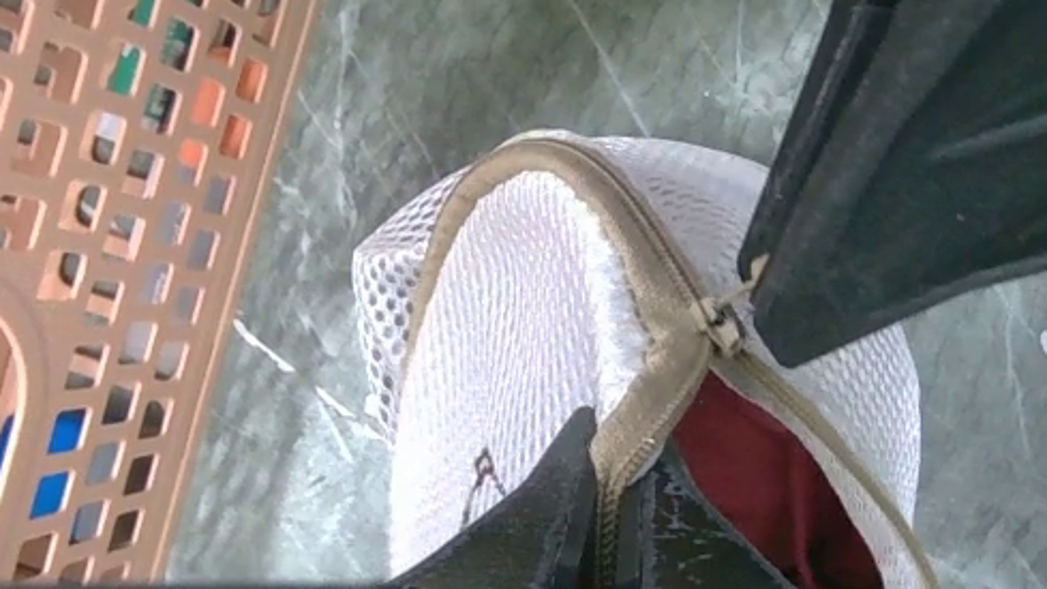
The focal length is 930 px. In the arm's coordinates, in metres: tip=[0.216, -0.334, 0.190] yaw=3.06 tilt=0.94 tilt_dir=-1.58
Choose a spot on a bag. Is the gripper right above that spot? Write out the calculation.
Bag: pixel (607, 251)
Where the gripper would land: (699, 396)
Error right in the picture ≈ -0.002 m
Error up in the picture ≈ 0.029 m
Picture right, in the arm's axes = (cos(yaw), sin(yaw)) = (cos(3.06), sin(3.06)) = (-0.997, 0.082)
Picture up, in the arm's axes = (-sin(yaw), cos(yaw)) = (-0.082, -0.997)
Move = error right × picture right + error up × picture up = -0.002 × (-0.997, 0.082) + 0.029 × (-0.082, -0.997) = (0.000, -0.029) m
Goal = tip + move = (0.216, -0.334) + (0.000, -0.029) = (0.216, -0.363) m
Distance to move = √(0.000² + (-0.029)²) = 0.029 m
Lined up (within 0.02 m)? 0.029 ≥ 0.02, so no
